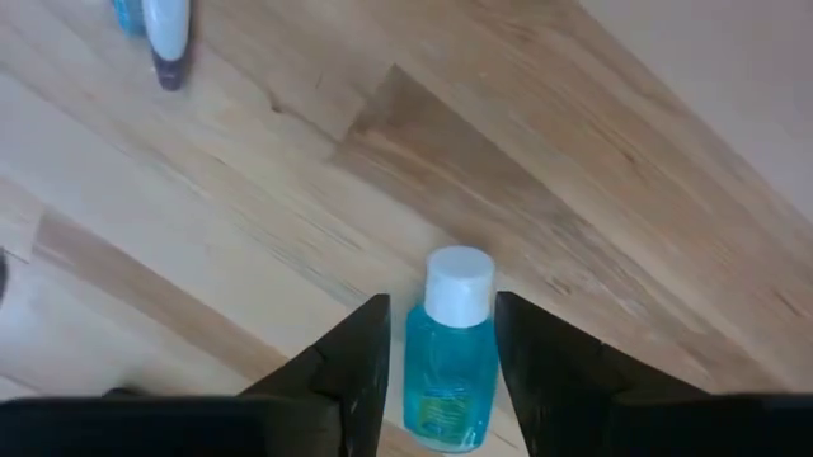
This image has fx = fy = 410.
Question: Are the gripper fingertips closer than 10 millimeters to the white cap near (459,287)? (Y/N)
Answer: N

